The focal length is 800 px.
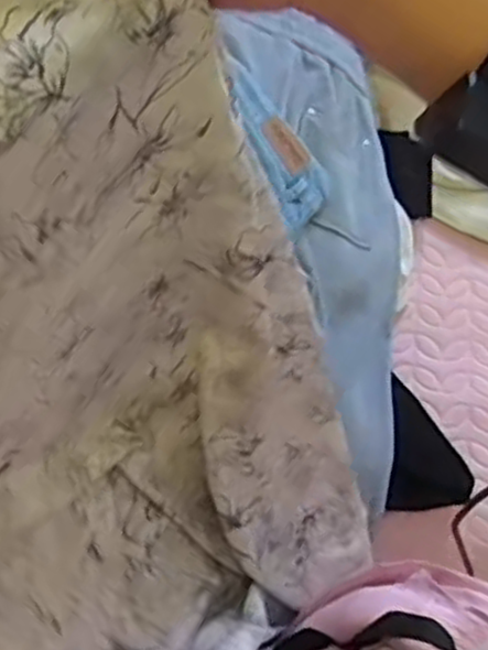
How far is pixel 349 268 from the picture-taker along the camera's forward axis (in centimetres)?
86.7

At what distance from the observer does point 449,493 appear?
902 mm

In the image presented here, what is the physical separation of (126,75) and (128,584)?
45.6 cm

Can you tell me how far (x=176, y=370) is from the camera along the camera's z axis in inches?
24.19

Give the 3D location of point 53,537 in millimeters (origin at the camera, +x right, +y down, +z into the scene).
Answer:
(-136, 149, 569)

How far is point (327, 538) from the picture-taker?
79.7 cm

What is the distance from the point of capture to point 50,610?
520 mm

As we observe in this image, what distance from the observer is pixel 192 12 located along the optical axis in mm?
315

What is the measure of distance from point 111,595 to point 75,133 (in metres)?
0.405

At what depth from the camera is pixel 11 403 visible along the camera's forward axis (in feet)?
1.375

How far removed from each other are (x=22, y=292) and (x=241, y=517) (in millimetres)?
403

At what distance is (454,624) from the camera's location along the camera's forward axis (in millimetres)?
467

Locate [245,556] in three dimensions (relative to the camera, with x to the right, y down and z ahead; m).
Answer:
(-0.002, 0.201, 0.724)

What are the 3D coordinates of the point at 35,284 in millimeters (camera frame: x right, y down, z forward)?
(-100, -19, 371)

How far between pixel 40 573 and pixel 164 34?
0.375 metres

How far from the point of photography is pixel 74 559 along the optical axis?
0.584 meters
